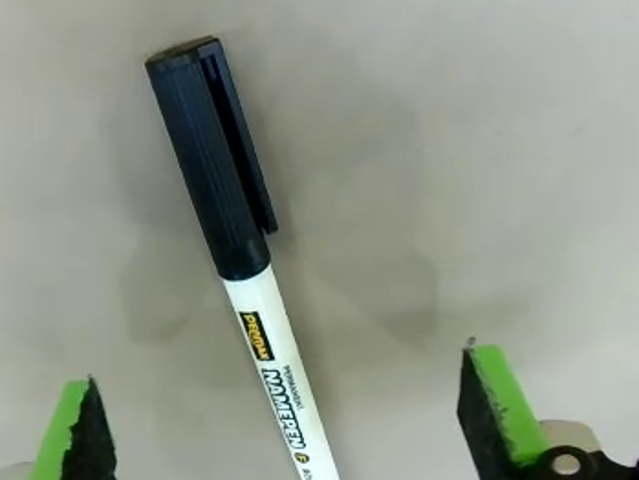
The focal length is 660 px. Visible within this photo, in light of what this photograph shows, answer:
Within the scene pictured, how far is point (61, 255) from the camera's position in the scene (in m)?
0.148

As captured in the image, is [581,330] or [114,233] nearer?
[114,233]

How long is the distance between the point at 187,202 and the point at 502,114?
7.2 cm

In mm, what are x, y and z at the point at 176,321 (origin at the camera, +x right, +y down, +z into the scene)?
(-34, 20, 158)

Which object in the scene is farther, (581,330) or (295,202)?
(581,330)

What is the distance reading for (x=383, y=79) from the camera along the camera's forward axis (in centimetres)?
13.5

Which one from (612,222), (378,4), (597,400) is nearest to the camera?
(378,4)

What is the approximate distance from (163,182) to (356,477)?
10.3 centimetres

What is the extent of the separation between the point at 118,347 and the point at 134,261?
0.085 ft

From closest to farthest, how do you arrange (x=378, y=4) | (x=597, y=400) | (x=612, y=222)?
(x=378, y=4), (x=612, y=222), (x=597, y=400)

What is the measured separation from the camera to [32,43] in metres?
0.126

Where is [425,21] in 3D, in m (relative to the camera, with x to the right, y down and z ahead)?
(0.023, -0.044, 0.130)

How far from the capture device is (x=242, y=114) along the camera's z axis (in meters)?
0.131

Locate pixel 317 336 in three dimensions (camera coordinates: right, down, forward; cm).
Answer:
(0.0, 2.4, 16.2)

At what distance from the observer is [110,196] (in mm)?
143

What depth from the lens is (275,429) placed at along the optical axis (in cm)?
17.6

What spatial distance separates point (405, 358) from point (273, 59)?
82 millimetres

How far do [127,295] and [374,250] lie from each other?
5.9 cm

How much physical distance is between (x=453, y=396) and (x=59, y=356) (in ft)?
0.342

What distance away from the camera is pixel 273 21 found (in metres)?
0.128

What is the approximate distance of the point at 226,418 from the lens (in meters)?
0.173

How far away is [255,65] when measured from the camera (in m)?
0.132
